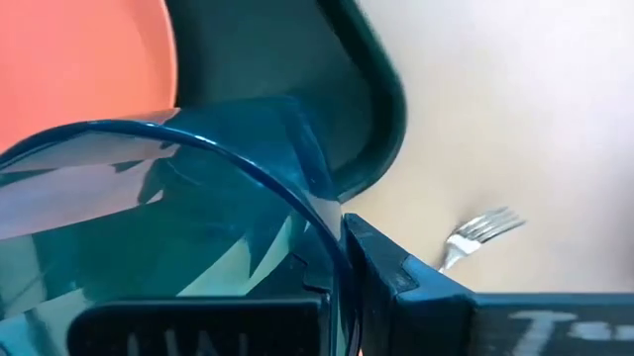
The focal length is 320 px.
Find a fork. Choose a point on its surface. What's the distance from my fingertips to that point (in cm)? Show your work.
Where the fingertips would meet: pixel (347, 232), depth ≈ 10.9 cm
Fork: pixel (498, 221), depth ≈ 29.8 cm
Ahead = object depth - fingertip depth = 29.8 - 10.9 = 18.9 cm
Right of the fingertips ≈ 16.0 cm
Down from the fingertips ≈ 2.2 cm
Total distance = √(ahead² + right² + down²) = √(18.9² + 16.0² + 2.2²) = 24.9 cm
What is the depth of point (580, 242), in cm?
29.0
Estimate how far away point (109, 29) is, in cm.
27.0
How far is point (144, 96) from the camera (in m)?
0.27
